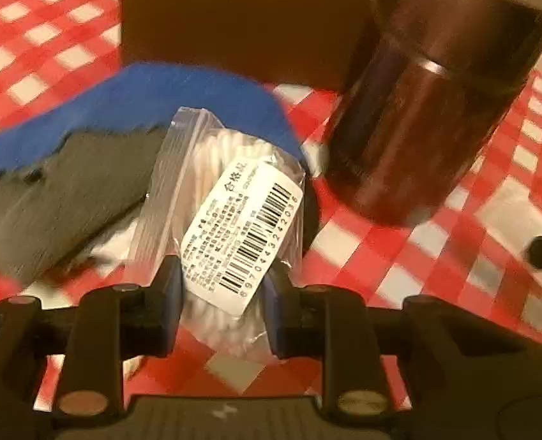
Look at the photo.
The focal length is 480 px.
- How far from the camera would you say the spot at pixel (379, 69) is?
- about 26.9cm
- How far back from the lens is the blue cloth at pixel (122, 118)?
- about 27.8cm
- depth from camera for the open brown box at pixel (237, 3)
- about 33.8cm
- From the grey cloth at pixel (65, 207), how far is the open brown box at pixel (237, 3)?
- about 20.5cm
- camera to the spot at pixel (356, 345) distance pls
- about 8.1cm
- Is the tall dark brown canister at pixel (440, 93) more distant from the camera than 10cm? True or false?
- true
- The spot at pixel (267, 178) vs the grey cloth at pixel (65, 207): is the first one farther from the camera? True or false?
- false
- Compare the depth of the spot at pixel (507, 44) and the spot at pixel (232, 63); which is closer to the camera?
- the spot at pixel (507, 44)
